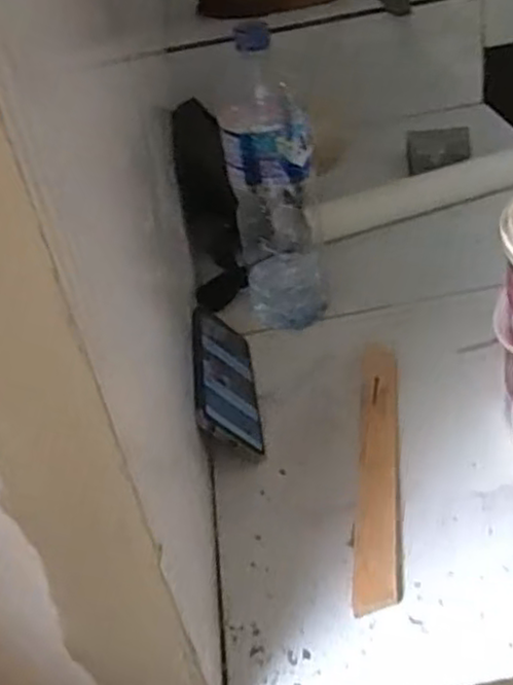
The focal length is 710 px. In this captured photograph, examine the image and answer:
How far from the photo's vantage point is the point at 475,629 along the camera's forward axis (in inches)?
19.79

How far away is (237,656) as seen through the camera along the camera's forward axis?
0.514 m

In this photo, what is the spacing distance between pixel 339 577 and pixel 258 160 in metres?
0.350

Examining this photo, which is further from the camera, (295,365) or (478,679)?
(295,365)

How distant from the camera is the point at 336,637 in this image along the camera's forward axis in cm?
51.3

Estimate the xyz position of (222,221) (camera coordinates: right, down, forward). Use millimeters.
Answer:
(-42, -156, 873)

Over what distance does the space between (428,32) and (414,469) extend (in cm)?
80.6

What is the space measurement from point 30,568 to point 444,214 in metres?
0.704

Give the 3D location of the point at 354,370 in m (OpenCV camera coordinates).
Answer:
(0.094, 0.021, 0.706)

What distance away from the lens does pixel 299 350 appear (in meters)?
0.745

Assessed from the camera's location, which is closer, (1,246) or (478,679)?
(1,246)

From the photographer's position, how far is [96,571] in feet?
1.223

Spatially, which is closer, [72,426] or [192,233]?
[72,426]

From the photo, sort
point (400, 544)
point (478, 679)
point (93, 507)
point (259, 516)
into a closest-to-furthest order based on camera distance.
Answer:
point (93, 507), point (478, 679), point (400, 544), point (259, 516)

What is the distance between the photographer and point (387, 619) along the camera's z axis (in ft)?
1.692

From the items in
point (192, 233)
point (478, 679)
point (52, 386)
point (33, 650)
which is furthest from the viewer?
point (192, 233)

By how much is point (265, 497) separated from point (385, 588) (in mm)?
127

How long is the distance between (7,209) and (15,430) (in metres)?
0.105

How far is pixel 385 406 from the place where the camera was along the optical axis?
0.636m

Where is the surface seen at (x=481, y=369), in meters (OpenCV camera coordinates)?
(0.212, 0.019, 0.689)

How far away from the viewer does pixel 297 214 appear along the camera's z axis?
0.675 metres

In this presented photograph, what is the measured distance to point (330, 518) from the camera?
58.5cm

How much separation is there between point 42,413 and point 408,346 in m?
0.493
